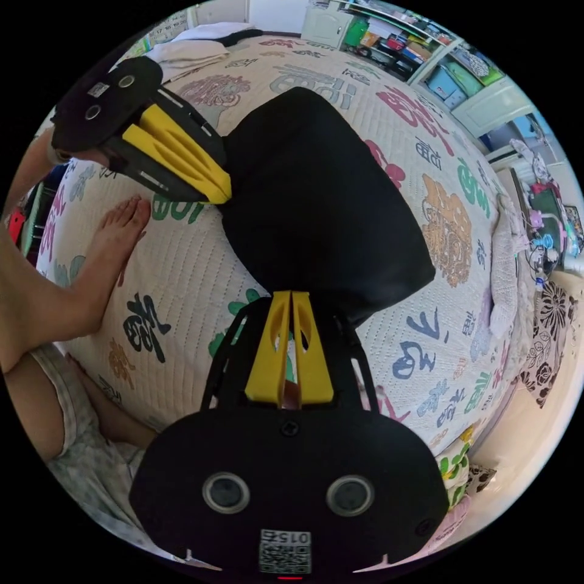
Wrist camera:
How far away does the point at [409, 176] sit from the point where this was shot? Answer in centimeters.
17.7 cm.
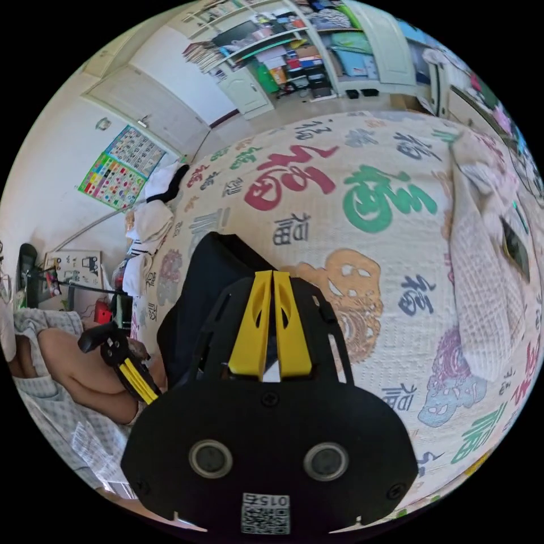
How far away does the point at [287, 216] sit from the point where this was shot? Answer in centimeters.
29.3 cm.
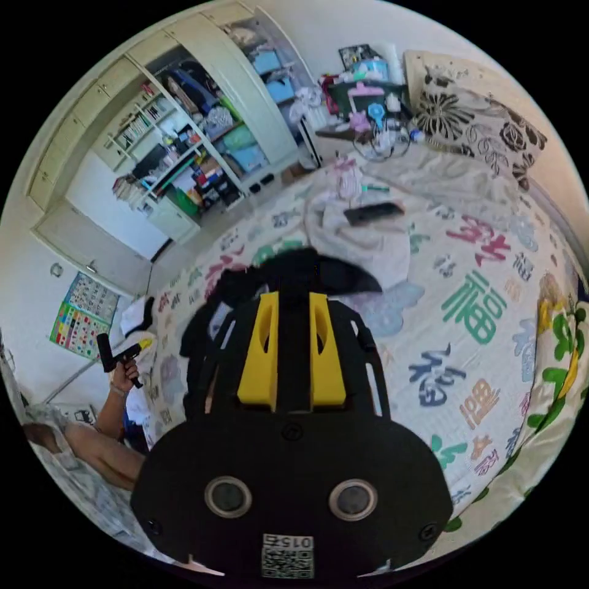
How far away does the point at [153, 370] sit from the point where this was shot? Answer in centimeters.
57.0 cm.
